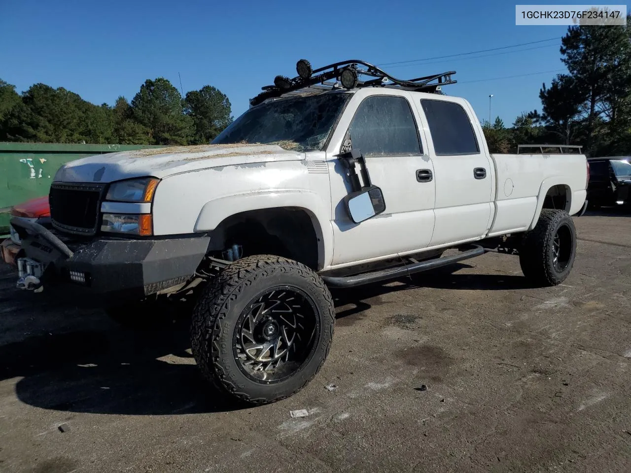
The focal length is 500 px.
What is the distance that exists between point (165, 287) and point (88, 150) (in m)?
7.75

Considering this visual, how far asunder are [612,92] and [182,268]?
149ft

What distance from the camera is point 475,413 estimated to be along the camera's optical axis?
2932mm

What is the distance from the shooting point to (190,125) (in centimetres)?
6550

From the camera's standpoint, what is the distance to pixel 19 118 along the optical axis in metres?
52.4

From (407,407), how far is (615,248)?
6953 millimetres

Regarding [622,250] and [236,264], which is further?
[622,250]

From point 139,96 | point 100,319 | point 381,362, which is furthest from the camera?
point 139,96

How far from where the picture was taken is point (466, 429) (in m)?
2.76

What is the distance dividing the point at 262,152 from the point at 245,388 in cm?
153

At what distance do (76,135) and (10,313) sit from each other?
5688 centimetres

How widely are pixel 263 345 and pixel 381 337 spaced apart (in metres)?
1.40

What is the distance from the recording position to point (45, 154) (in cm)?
883

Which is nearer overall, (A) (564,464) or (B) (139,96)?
(A) (564,464)

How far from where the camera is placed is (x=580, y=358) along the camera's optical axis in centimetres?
371

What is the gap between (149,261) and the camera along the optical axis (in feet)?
8.70

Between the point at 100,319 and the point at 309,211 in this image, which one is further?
the point at 100,319

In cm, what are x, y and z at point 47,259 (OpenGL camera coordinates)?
(-158, -14, -293)

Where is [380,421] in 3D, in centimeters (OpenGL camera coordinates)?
(37, -106, -284)

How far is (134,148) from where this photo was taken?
10.6m

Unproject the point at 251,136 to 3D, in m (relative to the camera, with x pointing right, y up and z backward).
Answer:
(-0.56, 0.87, -4.32)

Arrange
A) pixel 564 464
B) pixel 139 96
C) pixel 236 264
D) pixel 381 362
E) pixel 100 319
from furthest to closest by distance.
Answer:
pixel 139 96, pixel 100 319, pixel 381 362, pixel 236 264, pixel 564 464

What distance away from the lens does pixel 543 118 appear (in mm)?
43781
